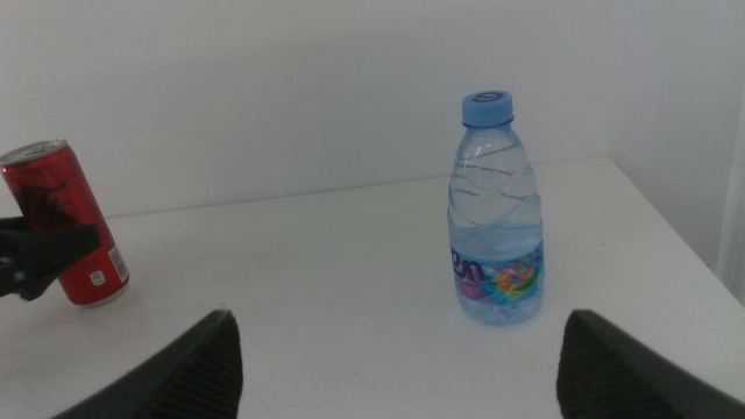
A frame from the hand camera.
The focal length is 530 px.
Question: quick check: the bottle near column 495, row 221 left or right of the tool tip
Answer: Right.

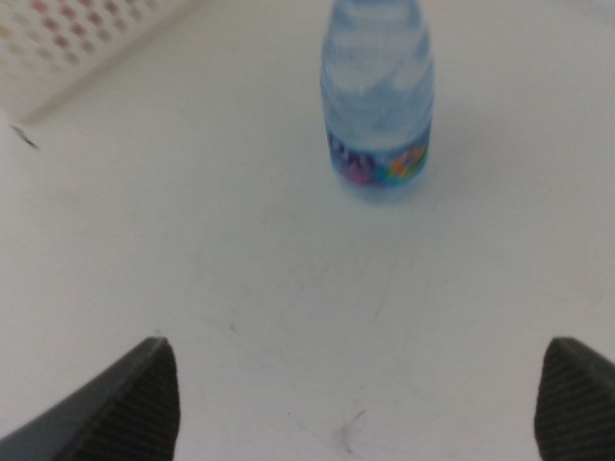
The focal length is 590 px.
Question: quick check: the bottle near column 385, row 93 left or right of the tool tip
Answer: Right.

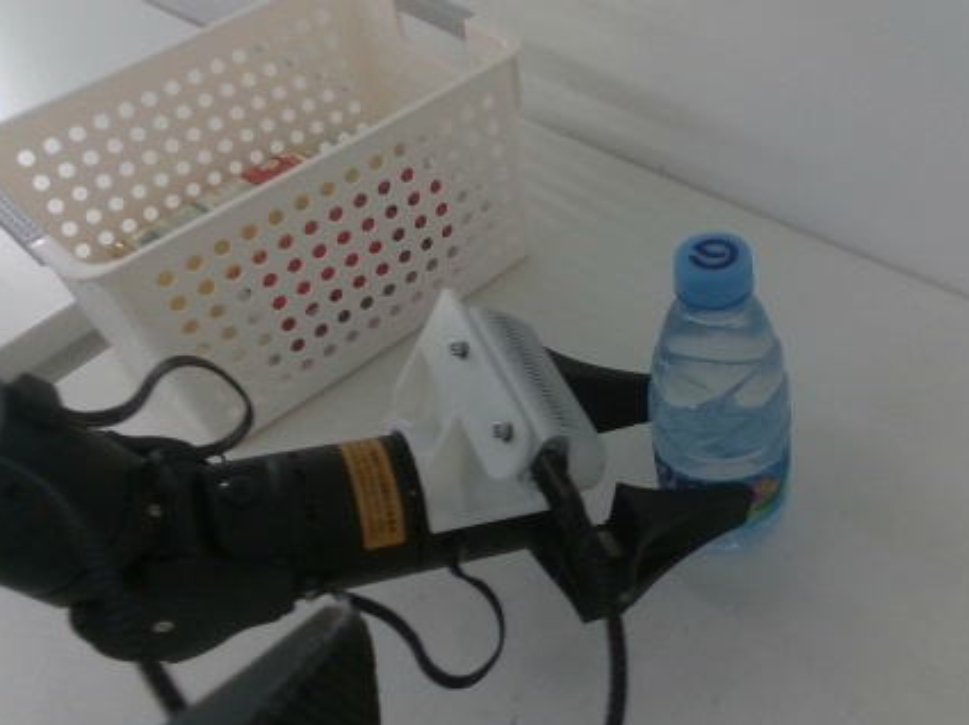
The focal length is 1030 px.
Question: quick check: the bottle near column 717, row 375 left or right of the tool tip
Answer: Right.

